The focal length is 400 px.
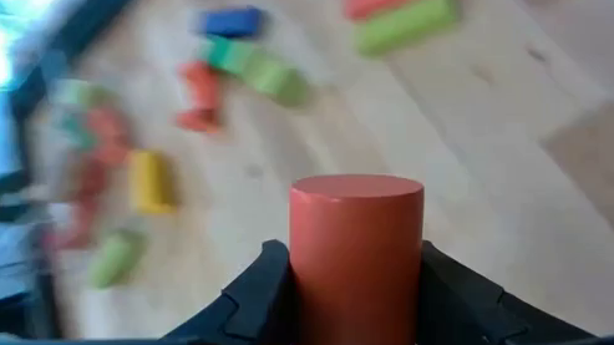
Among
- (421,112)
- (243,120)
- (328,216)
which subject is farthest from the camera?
(243,120)

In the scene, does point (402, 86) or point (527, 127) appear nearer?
point (527, 127)

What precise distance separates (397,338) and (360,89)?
10.31 inches

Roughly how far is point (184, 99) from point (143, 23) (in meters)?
0.143

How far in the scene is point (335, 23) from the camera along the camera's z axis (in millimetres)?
350

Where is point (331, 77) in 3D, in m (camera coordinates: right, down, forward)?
(0.021, -0.078, 0.339)

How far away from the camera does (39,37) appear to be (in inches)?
22.81

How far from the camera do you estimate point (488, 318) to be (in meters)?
0.063

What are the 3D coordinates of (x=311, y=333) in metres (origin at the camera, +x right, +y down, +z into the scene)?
(0.001, 0.034, 0.083)

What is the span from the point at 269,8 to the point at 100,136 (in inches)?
8.89

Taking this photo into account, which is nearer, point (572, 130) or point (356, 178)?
point (356, 178)

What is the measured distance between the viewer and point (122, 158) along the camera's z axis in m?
0.451

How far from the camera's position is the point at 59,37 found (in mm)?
554

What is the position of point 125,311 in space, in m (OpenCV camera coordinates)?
(-0.185, 0.142, 0.402)

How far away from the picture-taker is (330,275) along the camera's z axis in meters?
0.079

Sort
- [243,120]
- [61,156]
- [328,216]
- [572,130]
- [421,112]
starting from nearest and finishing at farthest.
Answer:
1. [328,216]
2. [572,130]
3. [421,112]
4. [243,120]
5. [61,156]

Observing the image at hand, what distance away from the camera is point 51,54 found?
0.554 m

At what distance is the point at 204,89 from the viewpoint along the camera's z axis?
1.287 feet

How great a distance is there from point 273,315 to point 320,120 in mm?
275

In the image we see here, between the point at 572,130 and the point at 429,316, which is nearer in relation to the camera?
the point at 429,316

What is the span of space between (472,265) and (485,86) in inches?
4.74

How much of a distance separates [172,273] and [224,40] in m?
0.228

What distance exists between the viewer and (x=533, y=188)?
244 millimetres
